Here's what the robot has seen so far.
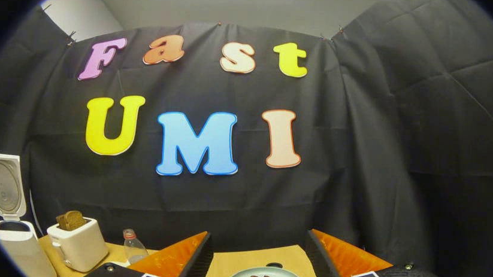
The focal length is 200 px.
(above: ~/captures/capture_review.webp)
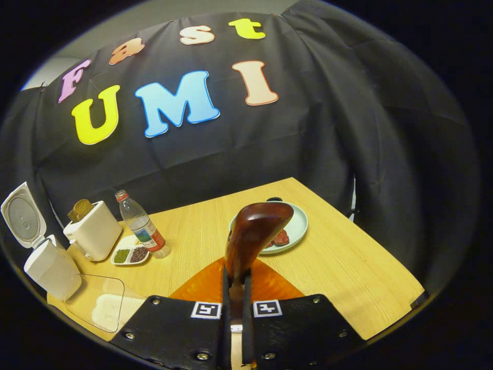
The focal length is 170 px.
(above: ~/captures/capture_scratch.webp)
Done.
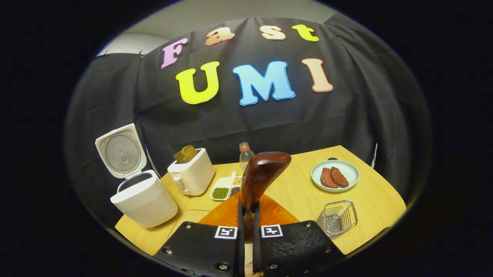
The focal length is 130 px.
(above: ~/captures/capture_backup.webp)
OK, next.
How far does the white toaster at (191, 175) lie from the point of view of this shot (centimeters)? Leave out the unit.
43.6
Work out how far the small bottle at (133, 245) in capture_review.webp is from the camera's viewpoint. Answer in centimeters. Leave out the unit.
31.8
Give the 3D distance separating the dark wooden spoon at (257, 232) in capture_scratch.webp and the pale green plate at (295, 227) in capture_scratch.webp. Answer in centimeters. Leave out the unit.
31.1
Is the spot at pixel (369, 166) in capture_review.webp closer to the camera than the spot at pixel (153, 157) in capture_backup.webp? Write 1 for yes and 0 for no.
1
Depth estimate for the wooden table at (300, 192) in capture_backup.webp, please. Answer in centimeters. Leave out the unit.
36.9
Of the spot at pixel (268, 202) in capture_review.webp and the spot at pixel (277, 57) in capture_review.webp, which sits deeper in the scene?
spot at pixel (277, 57) in capture_review.webp
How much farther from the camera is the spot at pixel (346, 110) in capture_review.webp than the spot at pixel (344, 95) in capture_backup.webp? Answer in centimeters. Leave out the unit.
30.8
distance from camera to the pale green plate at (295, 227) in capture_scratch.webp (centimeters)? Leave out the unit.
36.1
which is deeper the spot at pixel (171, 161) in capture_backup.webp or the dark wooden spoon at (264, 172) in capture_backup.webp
spot at pixel (171, 161) in capture_backup.webp
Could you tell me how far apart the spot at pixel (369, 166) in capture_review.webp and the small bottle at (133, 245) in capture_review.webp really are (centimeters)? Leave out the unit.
88.2
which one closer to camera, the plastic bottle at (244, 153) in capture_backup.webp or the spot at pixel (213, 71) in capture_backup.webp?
plastic bottle at (244, 153) in capture_backup.webp
